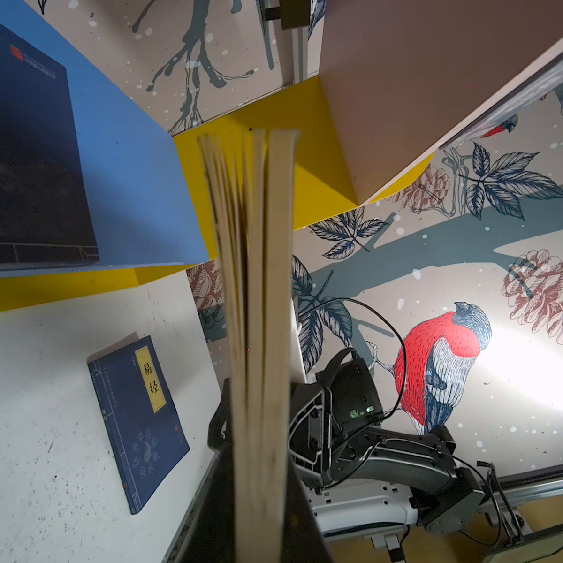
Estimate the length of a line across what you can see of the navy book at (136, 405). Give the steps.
Actual size: about 18.4 cm
Edges: (119, 349), (160, 481)
Size in pixels = sqrt((160 - 119)^2 + (481 - 349)^2) = 138 px
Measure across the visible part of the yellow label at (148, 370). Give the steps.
Actual size: about 9.3 cm
Edges: (141, 348), (160, 408)
Size in pixels = sqrt((160 - 141)^2 + (408 - 348)^2) = 63 px
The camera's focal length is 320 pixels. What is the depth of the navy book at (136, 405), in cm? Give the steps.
Distance = focal length * actual size / size in pixels = 320 * 18.4 / 138 = 42.7 cm
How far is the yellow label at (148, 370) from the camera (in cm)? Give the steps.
Distance = focal length * actual size / size in pixels = 320 * 9.3 / 63 = 47.2 cm
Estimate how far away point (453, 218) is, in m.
0.739
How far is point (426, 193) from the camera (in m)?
0.751
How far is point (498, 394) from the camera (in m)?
0.741
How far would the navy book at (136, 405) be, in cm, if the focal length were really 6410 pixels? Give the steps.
Distance = focal length * actual size / size in pixels = 6410 * 18.4 / 138 = 854.7 cm
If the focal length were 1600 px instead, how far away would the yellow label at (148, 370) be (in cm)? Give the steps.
Distance = focal length * actual size / size in pixels = 1600 * 9.3 / 63 = 236.2 cm
